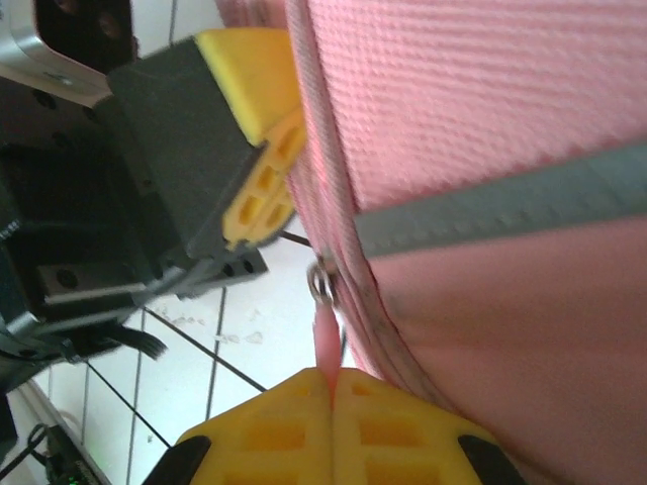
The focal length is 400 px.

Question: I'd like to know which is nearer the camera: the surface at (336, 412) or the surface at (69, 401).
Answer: The surface at (336, 412)

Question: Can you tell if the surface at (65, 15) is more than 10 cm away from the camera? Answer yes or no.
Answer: Yes

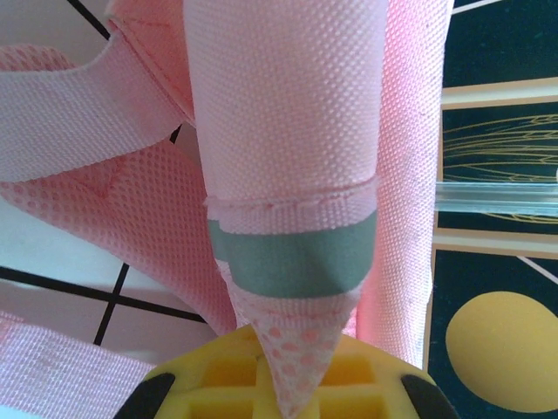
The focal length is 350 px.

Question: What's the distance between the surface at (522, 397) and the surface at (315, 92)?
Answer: 65.8 cm

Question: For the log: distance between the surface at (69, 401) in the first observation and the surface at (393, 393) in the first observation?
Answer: 50.7 cm

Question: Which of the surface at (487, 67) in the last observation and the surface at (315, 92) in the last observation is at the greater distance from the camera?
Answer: The surface at (487, 67) in the last observation

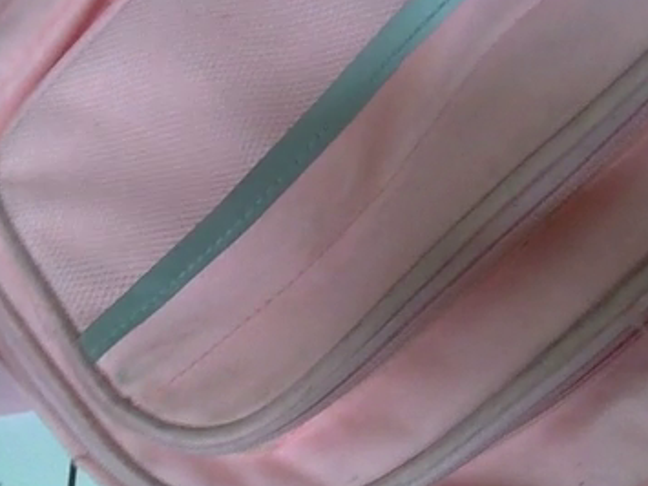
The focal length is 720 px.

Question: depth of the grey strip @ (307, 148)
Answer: 18.7 cm

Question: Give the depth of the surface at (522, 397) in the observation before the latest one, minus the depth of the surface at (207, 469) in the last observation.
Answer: 32.0 cm

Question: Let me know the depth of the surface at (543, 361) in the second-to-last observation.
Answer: 51.8 cm

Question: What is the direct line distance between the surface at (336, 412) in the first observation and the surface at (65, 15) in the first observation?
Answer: 15.6 cm

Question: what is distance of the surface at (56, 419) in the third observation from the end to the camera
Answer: 48.3 cm

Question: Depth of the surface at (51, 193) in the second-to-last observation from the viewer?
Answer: 12.1 cm

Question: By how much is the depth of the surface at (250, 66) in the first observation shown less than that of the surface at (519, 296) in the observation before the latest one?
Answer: 45.8 cm

